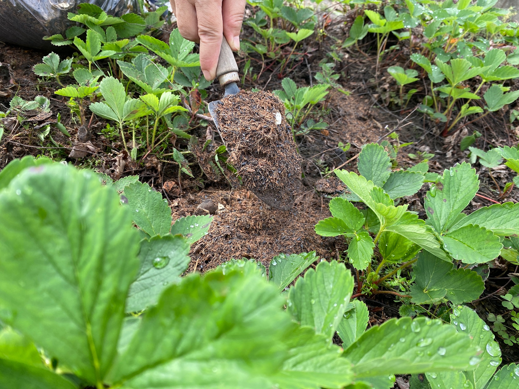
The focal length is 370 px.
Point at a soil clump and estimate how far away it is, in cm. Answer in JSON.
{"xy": [261, 145], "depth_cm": 43.4}
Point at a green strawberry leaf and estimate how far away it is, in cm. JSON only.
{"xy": [410, 348], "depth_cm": 20.1}
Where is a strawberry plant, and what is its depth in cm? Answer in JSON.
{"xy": [118, 104], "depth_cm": 42.4}
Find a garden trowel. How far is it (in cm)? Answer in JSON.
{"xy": [230, 89], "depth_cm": 49.7}
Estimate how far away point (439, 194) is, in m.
0.37
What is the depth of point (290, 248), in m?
0.41
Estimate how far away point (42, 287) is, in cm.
15.8
